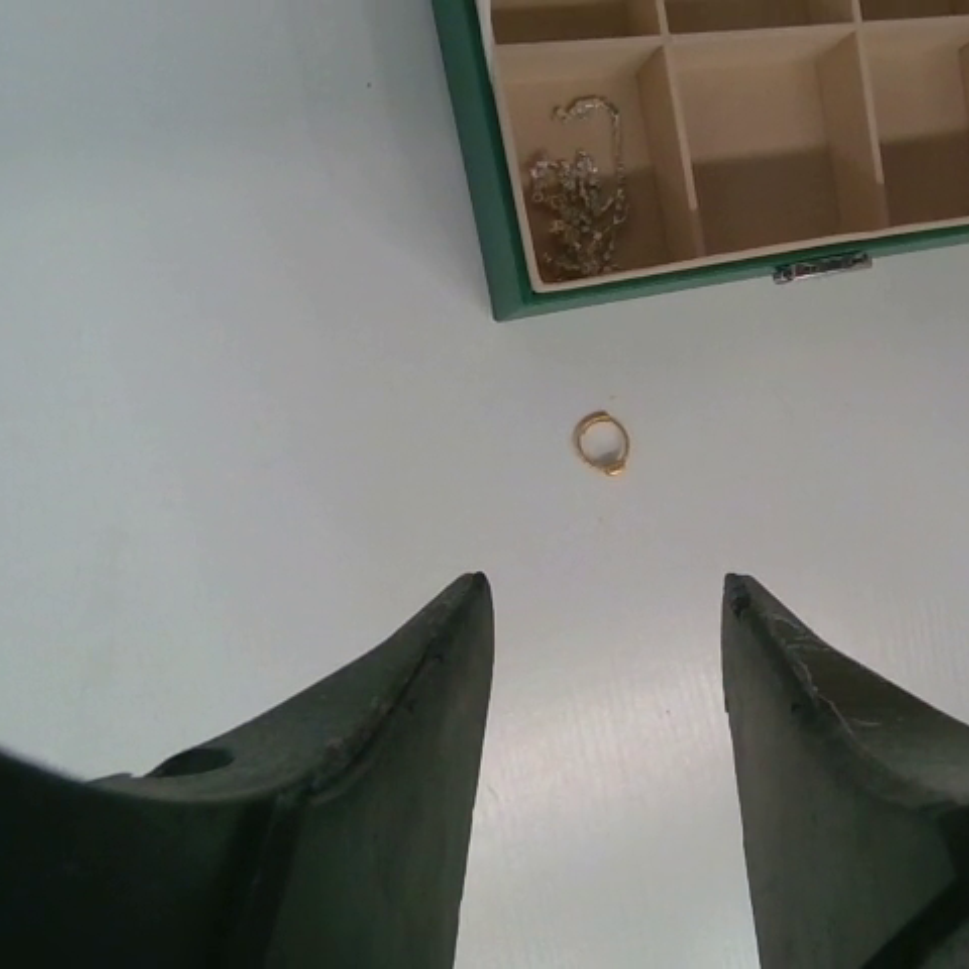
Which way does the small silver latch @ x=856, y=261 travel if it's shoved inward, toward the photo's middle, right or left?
Left
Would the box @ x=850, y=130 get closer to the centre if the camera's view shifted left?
No
